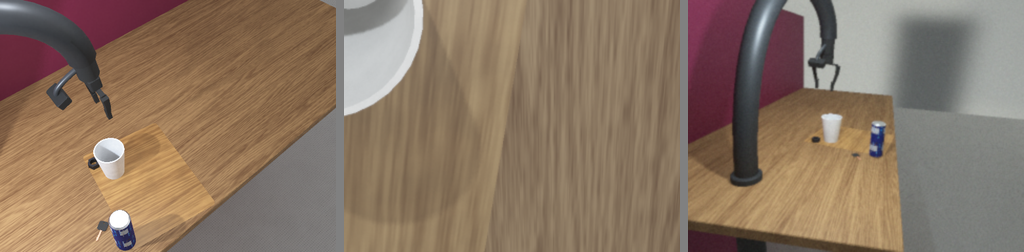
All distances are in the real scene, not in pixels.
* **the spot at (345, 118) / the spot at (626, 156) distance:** 17.8cm
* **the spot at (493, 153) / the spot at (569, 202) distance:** 6.4cm
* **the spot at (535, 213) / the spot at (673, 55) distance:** 13.3cm
